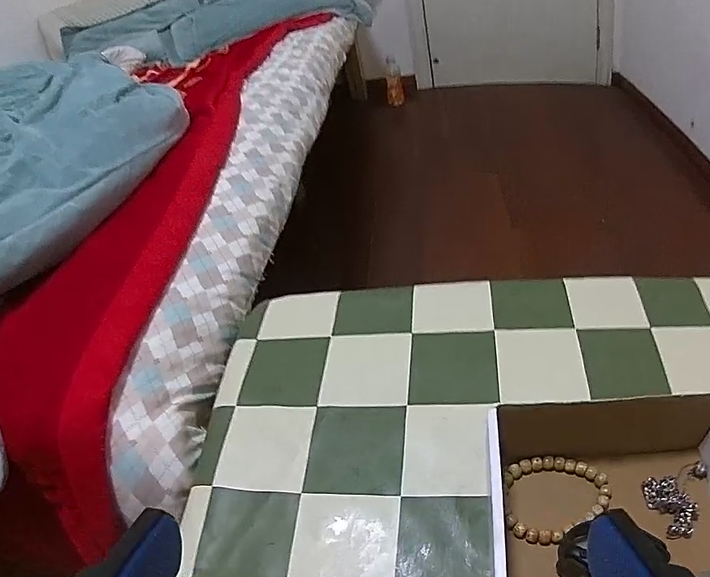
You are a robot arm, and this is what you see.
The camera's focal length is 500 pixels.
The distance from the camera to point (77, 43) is 6.2 feet.
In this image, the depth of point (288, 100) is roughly 3.3 feet.
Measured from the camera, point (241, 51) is 4.5 feet away.
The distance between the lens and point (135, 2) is 6.0 feet.
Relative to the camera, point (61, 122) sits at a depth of 2.3 feet.
